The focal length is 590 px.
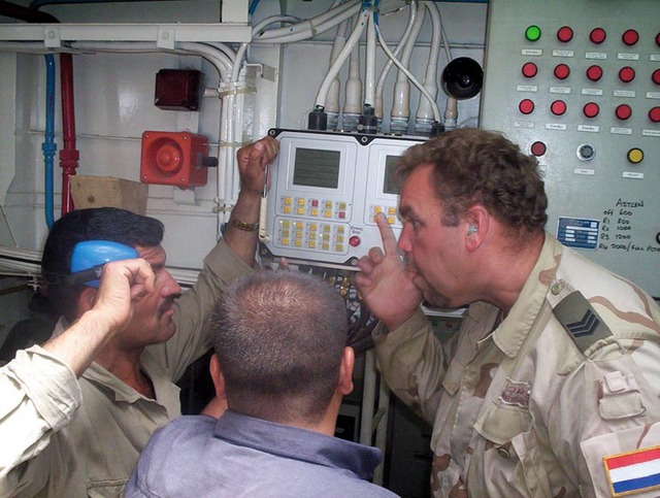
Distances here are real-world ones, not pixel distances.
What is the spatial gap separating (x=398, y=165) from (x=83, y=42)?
43.7 inches

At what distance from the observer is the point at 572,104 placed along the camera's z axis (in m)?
1.63

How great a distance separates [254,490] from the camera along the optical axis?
2.69 ft

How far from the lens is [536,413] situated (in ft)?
3.95

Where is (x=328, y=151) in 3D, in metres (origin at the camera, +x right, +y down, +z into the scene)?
(0.00, -0.30, 1.79)

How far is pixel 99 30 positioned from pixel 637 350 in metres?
1.71

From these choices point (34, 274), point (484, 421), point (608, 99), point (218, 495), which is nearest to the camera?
point (218, 495)

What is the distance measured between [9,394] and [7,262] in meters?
1.20

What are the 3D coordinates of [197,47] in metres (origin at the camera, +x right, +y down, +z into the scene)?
(-0.40, -0.61, 1.81)

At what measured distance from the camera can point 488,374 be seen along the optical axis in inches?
55.8

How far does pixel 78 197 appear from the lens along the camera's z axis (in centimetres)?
207

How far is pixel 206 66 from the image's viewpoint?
213 centimetres

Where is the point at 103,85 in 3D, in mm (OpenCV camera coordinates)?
(-857, -621, 2246)

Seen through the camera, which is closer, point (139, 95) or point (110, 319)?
point (110, 319)

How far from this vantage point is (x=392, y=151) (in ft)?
5.72

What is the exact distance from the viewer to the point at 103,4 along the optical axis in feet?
7.26

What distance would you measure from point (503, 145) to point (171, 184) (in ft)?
3.61

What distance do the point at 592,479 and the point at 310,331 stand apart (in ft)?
1.86

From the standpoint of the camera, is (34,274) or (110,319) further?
(34,274)

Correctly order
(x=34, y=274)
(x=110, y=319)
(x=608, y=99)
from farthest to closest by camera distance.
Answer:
(x=34, y=274) > (x=608, y=99) > (x=110, y=319)

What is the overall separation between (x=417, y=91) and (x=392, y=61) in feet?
0.64

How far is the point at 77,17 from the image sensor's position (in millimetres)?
2238

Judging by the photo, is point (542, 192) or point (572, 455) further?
point (542, 192)
